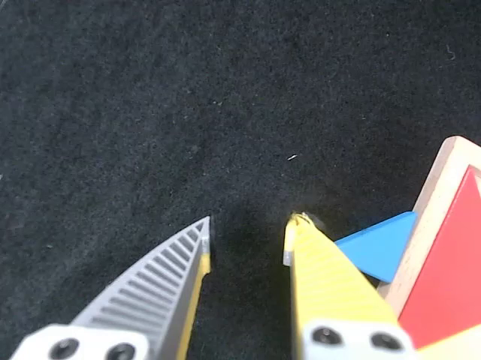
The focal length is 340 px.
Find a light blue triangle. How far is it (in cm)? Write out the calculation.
Pixel: (376, 244)
Opposite edges: (374, 225), (394, 273)
Size in pixels = sqrt((394 - 374)^2 + (273 - 225)^2) = 52 px
Real size ≈ 2.3 cm
Distance = focal length * real size / size in pixels = 340 * 2.3 / 52 = 15.0 cm
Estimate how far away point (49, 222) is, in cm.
14.1
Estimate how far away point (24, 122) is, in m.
0.14
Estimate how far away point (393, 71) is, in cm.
15.9
